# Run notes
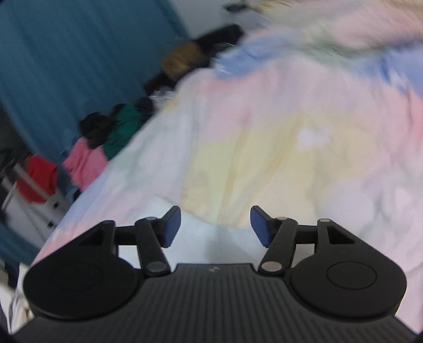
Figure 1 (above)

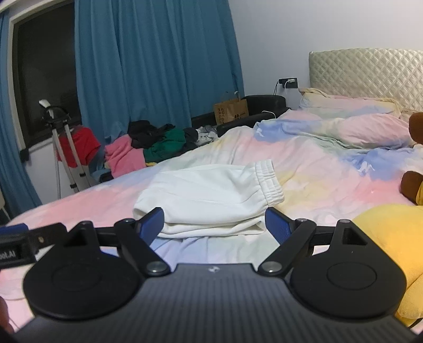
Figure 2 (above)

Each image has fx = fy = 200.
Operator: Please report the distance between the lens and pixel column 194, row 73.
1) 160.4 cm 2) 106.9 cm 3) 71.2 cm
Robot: 1) 160.4 cm
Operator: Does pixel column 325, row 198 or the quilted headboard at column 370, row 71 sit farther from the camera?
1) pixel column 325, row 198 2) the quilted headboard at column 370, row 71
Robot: 2) the quilted headboard at column 370, row 71
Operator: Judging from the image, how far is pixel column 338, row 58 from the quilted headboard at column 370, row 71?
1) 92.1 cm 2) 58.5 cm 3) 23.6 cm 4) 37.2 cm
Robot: 3) 23.6 cm
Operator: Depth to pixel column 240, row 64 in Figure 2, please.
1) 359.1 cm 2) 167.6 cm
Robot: 2) 167.6 cm
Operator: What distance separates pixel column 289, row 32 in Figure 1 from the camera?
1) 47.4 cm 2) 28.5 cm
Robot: 1) 47.4 cm
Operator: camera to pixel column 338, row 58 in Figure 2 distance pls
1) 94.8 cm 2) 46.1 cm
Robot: 1) 94.8 cm
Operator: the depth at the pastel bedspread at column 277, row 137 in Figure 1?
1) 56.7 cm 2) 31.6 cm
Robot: 2) 31.6 cm
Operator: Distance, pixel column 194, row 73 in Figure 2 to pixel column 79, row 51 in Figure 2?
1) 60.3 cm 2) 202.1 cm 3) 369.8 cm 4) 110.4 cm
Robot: 4) 110.4 cm
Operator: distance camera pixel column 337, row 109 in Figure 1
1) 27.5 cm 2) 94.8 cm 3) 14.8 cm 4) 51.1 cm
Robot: 1) 27.5 cm
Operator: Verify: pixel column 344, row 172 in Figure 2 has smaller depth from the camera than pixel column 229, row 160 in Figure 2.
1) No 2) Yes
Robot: 2) Yes
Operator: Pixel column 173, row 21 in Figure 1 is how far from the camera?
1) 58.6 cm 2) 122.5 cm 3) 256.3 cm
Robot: 2) 122.5 cm
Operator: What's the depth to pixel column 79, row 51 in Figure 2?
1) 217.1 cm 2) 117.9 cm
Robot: 2) 117.9 cm
